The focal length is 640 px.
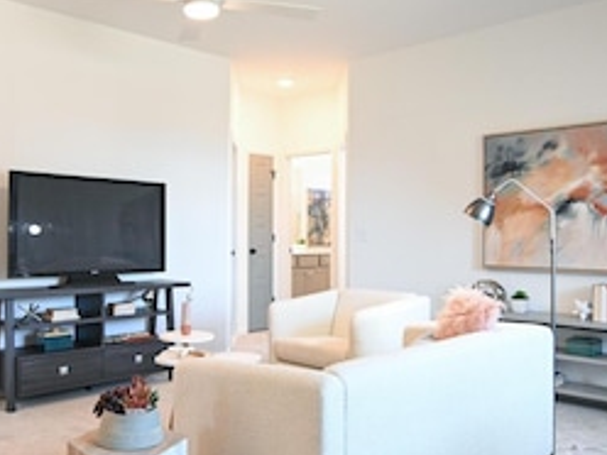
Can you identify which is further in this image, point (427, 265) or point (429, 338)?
point (427, 265)

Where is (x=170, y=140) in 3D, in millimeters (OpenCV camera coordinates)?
(-1113, -706, 5211)

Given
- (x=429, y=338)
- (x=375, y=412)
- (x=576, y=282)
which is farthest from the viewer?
(x=576, y=282)

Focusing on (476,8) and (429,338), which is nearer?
(429,338)

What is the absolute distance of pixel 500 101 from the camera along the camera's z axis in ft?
15.8

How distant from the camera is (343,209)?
6.41 meters

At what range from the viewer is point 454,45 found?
510 cm

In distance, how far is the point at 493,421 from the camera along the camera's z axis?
2419 mm

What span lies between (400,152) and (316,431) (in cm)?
392

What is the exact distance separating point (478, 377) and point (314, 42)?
11.6ft

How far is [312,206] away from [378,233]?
2694 mm

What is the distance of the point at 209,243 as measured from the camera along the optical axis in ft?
18.0

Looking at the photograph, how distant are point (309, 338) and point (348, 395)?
7.92ft

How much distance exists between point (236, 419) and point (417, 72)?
4.01 m

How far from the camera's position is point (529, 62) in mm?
4678

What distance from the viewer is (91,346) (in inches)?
170

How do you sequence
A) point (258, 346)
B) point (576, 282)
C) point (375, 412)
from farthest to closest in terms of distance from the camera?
1. point (258, 346)
2. point (576, 282)
3. point (375, 412)

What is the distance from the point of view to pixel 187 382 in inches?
82.9

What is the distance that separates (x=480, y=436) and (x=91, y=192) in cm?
317

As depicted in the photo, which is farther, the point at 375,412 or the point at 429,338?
the point at 429,338

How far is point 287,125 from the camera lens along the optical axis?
7.52 meters

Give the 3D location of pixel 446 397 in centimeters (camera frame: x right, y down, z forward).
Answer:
(47, 57, 216)

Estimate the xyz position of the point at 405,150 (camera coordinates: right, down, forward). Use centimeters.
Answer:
(82, -63, 536)
